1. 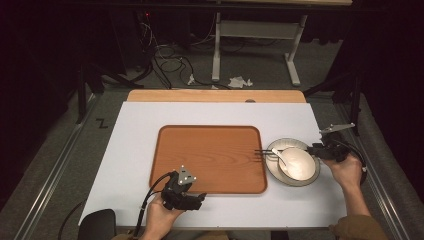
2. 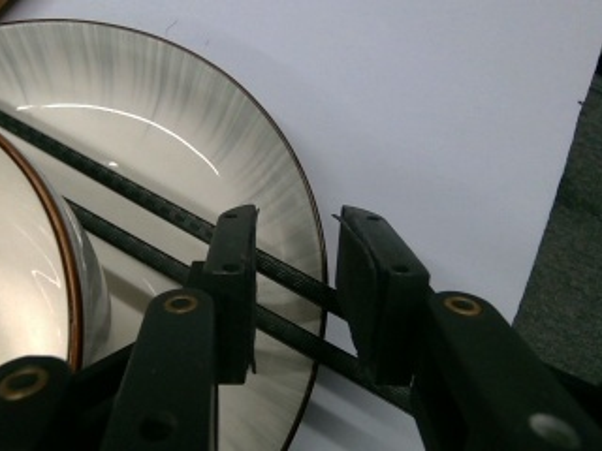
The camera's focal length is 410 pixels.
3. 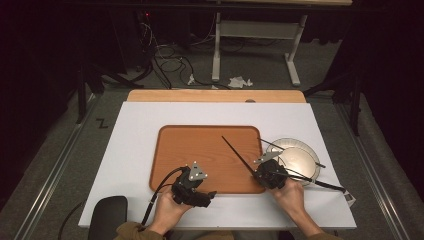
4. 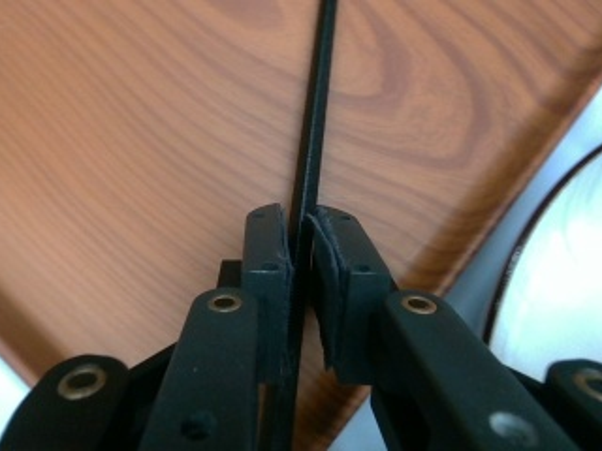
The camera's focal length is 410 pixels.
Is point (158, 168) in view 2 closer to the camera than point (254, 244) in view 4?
No.
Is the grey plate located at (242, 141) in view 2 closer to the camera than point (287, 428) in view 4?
No.
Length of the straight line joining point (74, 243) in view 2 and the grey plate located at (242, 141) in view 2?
75mm.
